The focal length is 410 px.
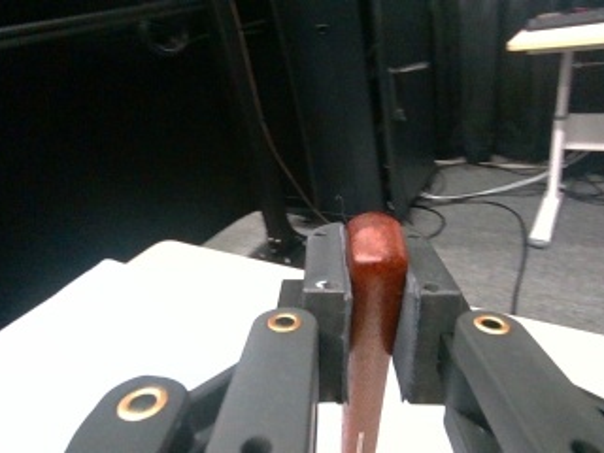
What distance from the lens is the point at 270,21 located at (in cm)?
136.3

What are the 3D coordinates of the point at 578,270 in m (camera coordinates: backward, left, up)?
(-1.415, -0.991, -0.159)

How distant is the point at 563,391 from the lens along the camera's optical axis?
0.05 meters

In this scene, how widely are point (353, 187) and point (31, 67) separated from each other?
42.40 inches

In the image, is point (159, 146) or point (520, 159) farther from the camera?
point (520, 159)

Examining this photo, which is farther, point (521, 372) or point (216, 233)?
point (216, 233)

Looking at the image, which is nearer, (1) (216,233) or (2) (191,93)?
(2) (191,93)

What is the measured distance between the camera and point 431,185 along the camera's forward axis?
2132 mm

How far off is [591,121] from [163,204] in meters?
1.69

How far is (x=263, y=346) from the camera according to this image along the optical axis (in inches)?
2.54

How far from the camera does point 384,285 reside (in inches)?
3.30

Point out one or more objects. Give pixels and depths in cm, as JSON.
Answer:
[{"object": "reddish-brown knife handle", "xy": [374, 274], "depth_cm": 8.3}]

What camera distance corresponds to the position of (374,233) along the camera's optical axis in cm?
8.8

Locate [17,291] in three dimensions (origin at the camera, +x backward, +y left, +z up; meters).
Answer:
(-1.080, 0.726, -0.167)

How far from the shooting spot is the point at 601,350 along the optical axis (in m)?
0.34

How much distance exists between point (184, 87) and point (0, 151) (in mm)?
569

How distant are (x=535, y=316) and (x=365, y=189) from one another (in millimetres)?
741

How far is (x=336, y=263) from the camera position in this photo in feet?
0.28
